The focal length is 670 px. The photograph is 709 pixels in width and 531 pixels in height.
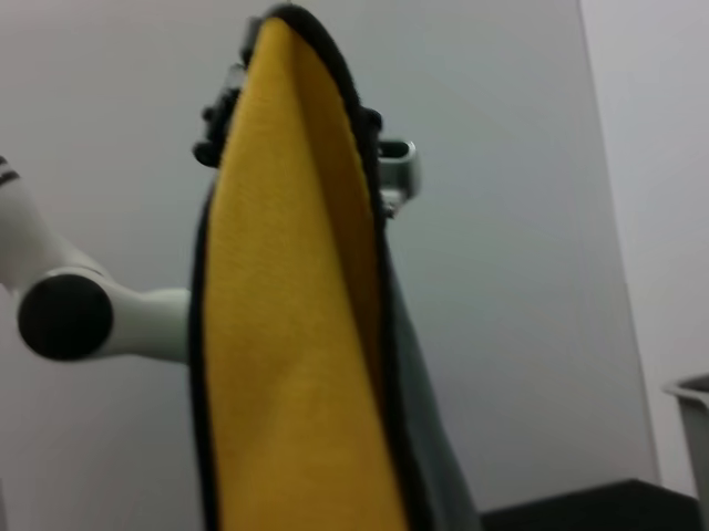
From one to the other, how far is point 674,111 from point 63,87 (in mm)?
716

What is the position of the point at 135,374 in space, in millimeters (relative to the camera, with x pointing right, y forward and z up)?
(-261, 780, -124)

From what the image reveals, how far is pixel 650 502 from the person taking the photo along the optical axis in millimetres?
751

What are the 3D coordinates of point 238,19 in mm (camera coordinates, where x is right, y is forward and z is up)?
(-153, 836, 307)

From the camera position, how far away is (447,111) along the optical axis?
860 millimetres

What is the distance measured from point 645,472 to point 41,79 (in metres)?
0.88

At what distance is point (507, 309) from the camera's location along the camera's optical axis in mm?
851

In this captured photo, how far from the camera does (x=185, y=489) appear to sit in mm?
781

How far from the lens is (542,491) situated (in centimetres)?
83.4

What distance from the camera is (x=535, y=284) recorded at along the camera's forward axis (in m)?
0.86

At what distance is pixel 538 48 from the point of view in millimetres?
881

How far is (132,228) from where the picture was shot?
803 millimetres

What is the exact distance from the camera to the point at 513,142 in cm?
86.7

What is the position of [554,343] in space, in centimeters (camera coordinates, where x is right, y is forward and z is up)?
(24.4, 85.5, -9.7)

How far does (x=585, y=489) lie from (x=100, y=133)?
733 mm

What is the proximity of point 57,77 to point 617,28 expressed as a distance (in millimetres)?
689

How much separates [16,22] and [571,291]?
29.63 inches

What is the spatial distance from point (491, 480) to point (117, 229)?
54.4 centimetres
